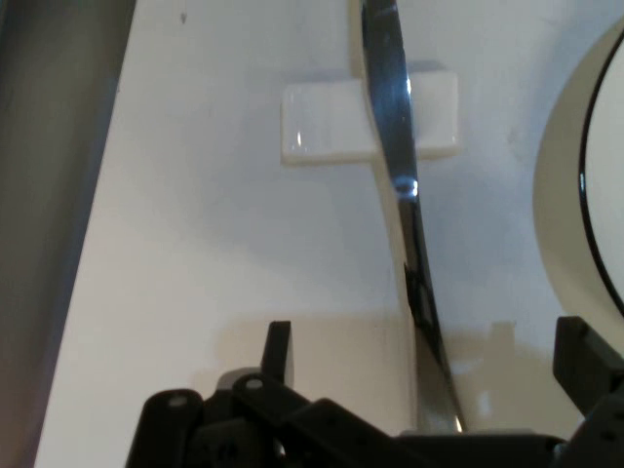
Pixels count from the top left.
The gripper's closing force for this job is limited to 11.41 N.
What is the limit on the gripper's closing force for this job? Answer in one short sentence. The closing force is limited to 11.41 N.
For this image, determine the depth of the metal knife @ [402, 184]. About 24.9 cm
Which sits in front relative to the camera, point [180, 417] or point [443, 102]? Point [180, 417]
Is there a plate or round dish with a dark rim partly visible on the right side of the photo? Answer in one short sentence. Yes, part of a round white item with a dark rim shows at the right edge.
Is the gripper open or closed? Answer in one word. Open
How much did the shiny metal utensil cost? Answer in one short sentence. I can't tell its price from the photo.
